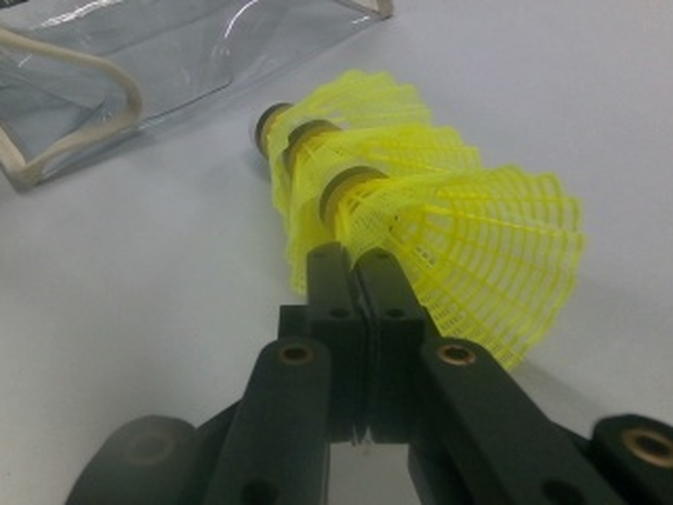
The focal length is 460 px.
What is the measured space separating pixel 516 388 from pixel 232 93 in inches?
9.19

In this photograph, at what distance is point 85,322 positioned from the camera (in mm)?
158

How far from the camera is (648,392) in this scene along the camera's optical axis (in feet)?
0.439

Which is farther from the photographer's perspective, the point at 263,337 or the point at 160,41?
the point at 160,41

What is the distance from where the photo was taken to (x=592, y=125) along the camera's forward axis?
0.703 feet

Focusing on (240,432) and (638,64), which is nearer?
(240,432)

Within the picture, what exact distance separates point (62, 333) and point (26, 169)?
0.095 meters

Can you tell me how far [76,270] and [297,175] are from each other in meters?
0.100

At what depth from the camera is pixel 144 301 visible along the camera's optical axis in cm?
16.2

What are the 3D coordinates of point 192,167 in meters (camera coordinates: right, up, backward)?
(-0.068, 0.040, -0.212)

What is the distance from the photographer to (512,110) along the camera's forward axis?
8.88 inches

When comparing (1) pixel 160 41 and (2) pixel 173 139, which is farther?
(1) pixel 160 41

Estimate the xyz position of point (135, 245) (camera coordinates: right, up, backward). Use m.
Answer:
(-0.082, 0.003, -0.181)

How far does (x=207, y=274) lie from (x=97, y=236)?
0.056 m

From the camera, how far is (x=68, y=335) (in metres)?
0.155

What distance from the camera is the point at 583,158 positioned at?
0.200 m

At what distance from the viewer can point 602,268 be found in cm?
16.2
